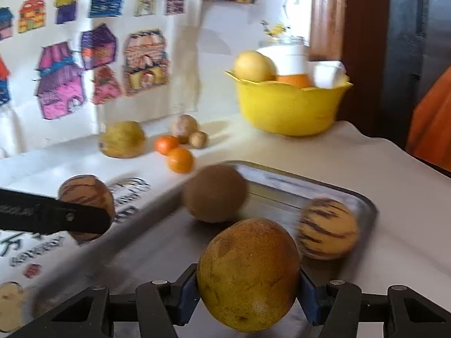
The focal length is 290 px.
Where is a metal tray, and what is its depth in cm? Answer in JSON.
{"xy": [158, 244], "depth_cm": 25.2}
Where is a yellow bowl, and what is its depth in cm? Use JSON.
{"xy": [276, 107], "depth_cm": 42.0}
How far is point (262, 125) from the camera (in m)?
0.464
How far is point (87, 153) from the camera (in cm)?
40.3
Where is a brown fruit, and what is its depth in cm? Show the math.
Pixel: (215, 194)
Endpoints: (194, 216), (237, 172)
Apparent span = sqrt((237 - 194)^2 + (216 - 172)^2) = 62 px
True span: about 6.0 cm
Distance = focal length * true span / apparent span = 290 * 6.0 / 62 = 28.1 cm
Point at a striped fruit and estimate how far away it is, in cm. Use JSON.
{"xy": [326, 234], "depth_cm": 20.9}
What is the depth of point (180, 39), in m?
0.416
